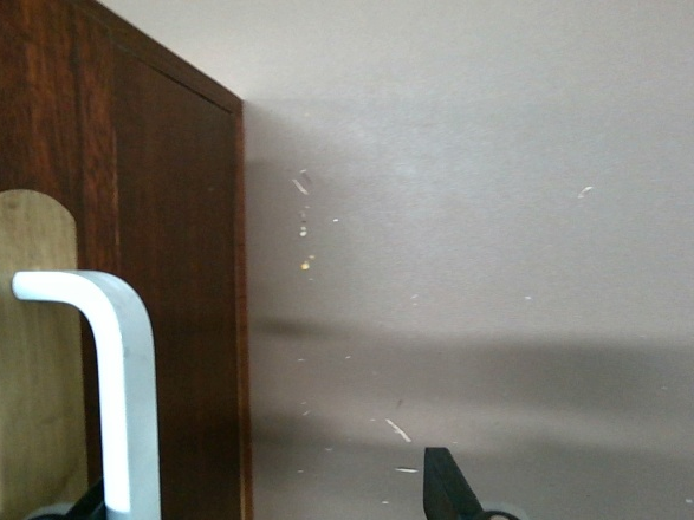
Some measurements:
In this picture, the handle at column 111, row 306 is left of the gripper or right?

left

